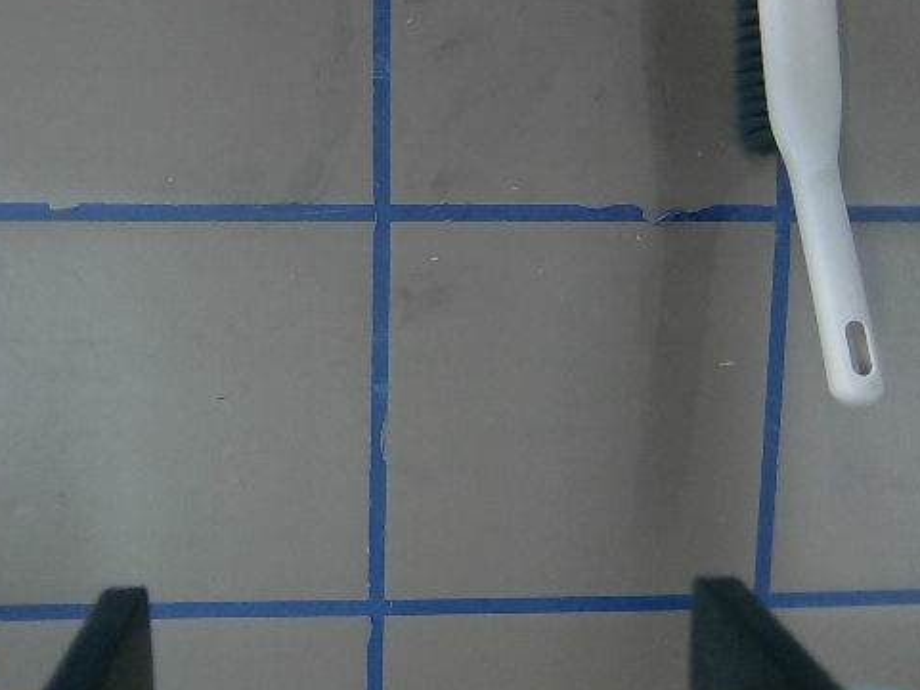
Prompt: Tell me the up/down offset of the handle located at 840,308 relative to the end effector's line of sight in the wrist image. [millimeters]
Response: 17 millimeters up in the tool frame.

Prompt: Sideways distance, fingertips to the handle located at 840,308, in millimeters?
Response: Close to 238 millimeters right.

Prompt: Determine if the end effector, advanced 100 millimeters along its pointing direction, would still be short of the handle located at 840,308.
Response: yes

